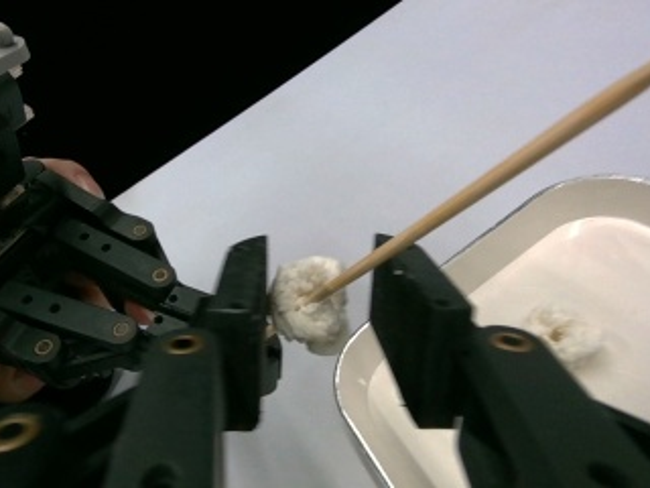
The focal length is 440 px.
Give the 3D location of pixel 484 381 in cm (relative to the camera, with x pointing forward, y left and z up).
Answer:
(6.5, -2.2, -1.9)

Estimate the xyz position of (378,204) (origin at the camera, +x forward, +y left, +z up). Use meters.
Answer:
(0.274, -0.032, 0.024)

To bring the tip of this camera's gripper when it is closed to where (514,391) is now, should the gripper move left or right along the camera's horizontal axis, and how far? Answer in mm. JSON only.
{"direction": "right", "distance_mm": 26}

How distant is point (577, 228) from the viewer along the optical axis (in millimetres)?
201

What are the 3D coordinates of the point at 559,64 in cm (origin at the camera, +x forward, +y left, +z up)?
(29.8, -15.0, 11.6)

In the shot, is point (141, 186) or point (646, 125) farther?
point (141, 186)

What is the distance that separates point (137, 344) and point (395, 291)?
0.100 metres

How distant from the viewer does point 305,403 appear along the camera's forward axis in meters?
0.197

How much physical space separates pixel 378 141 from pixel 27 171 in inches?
9.00

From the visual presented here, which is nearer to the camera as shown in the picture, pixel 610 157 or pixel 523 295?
pixel 523 295

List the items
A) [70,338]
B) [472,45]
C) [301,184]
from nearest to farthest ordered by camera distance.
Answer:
[70,338]
[301,184]
[472,45]

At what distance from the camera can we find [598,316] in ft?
0.565

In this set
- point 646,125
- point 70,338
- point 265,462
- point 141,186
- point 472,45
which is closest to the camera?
point 70,338

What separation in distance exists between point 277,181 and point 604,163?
20.8cm

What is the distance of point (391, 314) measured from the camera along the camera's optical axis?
88 millimetres

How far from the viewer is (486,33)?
37.1 cm

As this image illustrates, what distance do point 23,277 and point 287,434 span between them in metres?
0.124

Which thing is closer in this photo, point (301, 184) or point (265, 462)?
point (265, 462)

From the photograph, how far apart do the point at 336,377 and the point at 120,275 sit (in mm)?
92

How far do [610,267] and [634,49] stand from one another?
0.557 feet

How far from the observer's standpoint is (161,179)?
44.5 centimetres

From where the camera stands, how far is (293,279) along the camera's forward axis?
0.299 feet

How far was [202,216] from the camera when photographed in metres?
0.354

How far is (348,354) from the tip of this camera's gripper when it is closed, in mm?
81

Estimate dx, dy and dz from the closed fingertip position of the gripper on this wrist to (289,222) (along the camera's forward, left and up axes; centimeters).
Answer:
(18.7, 2.3, 2.1)

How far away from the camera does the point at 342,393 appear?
0.176 meters

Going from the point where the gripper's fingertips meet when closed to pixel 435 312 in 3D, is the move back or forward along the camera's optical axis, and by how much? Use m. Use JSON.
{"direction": "back", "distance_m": 0.040}
